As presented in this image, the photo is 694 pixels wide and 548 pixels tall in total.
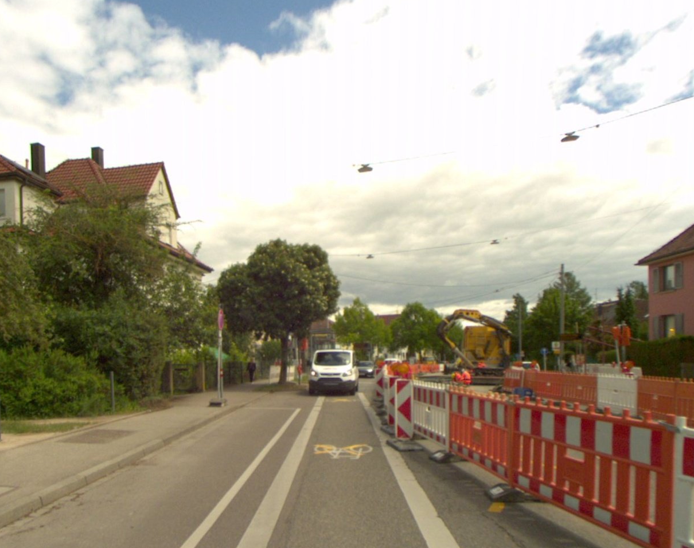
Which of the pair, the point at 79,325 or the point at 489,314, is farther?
the point at 489,314

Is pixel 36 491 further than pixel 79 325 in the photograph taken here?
No

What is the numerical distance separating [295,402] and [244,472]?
1021 cm

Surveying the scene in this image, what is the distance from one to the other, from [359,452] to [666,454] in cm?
480

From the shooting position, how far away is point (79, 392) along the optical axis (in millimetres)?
12290

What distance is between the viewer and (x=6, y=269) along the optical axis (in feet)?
32.8

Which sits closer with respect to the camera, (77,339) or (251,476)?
(251,476)

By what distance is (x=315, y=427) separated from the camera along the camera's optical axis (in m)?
11.4

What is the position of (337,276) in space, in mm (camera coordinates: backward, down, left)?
(-26620, 190, 694)

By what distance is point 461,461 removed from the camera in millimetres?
7505

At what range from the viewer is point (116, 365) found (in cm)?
1364

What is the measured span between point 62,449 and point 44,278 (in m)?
9.92

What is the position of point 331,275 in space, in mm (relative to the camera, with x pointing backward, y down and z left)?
(-25862, 133, 985)

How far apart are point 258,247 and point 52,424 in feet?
51.3

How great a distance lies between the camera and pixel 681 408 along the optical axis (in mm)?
11188

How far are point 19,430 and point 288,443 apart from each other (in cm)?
561

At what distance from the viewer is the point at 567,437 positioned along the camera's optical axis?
15.3ft

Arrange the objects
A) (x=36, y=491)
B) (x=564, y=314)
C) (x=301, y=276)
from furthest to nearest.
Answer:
(x=564, y=314) > (x=301, y=276) > (x=36, y=491)

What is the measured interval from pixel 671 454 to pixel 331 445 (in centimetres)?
542

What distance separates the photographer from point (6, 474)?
249 inches

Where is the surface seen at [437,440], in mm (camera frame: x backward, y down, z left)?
(-8126, 2604, -1370)

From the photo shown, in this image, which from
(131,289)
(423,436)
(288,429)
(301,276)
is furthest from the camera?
(301,276)

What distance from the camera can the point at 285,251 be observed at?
1039 inches
